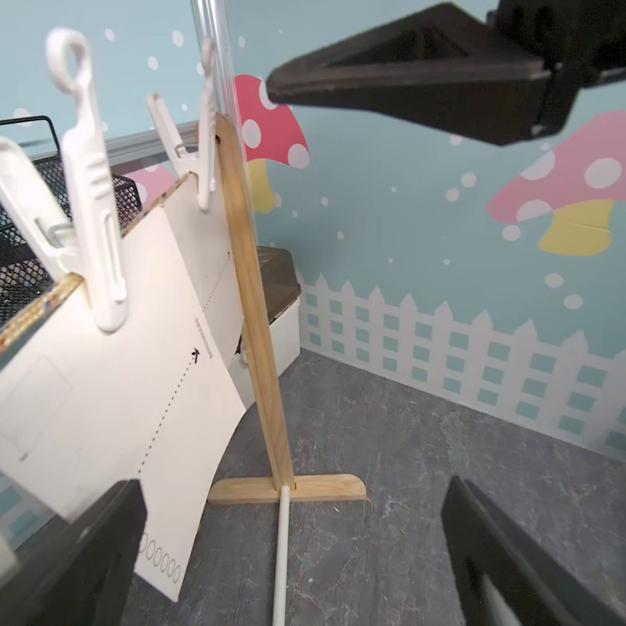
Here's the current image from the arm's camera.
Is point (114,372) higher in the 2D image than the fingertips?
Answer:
Yes.
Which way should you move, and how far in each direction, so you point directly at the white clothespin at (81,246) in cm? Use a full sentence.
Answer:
You point straight at the white clothespin at (81,246) after moving 6.2 cm to the left and 5.5 cm up.
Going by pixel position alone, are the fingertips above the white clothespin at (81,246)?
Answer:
No.
